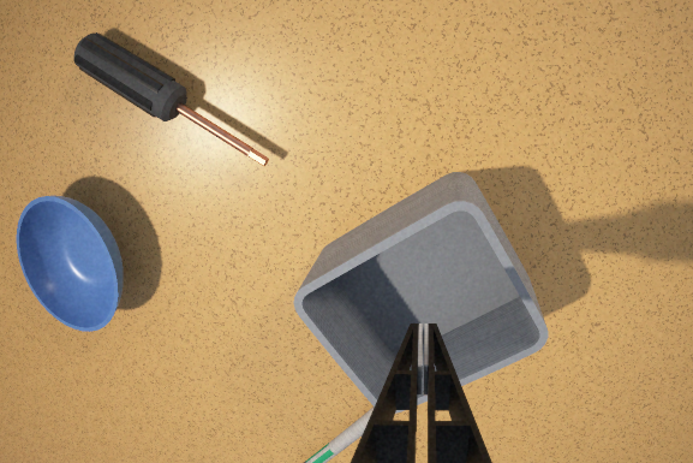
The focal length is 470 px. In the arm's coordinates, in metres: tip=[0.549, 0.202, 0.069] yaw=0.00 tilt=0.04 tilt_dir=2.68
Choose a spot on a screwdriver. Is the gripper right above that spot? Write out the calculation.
Screwdriver: pixel (145, 87)
Going straight down, the gripper lands at: (430, 245)
Gap right in the image ≈ -0.141 m
Gap up in the image ≈ 0.092 m
Image right, in the arm's axes = (cos(yaw), sin(yaw)) = (cos(0.00), sin(0.00)) = (1.000, 0.000)
Image up, in the arm's axes = (-sin(yaw), cos(yaw)) = (0.000, 1.000)
Move = gap right * image right + gap up * image up = -0.141 * (1.000, 0.000) + 0.092 * (0.000, 1.000) = (-0.141, 0.092) m
Goal = tip + move = (0.549, 0.202) + (-0.141, 0.092) = (0.408, 0.294) m
Length of the move = sqrt((-0.141)^2 + 0.092^2) = 0.168 m
Lined up (within 0.02 m)? 0.168 >= 0.02, so no
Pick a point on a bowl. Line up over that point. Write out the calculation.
Bowl: pixel (70, 261)
Going straight down, the gripper lands at: (430, 245)
Gap right in the image ≈ -0.245 m
Gap up in the image ≈ -0.014 m
Image right, in the arm's axes = (cos(yaw), sin(yaw)) = (cos(0.00), sin(0.00)) = (1.000, 0.000)
Image up, in the arm's axes = (-sin(yaw), cos(yaw)) = (0.000, 1.000)
Move = gap right * image right + gap up * image up = -0.245 * (1.000, 0.000) + (-0.014) * (0.000, 1.000) = (-0.245, -0.014) m
Goal = tip + move = (0.549, 0.202) + (-0.245, -0.014) = (0.304, 0.188) m
Length of the move = sqrt((-0.245)^2 + (-0.014)^2) = 0.245 m
Lined up already (within 0.02 m)? 0.245 >= 0.02, so no
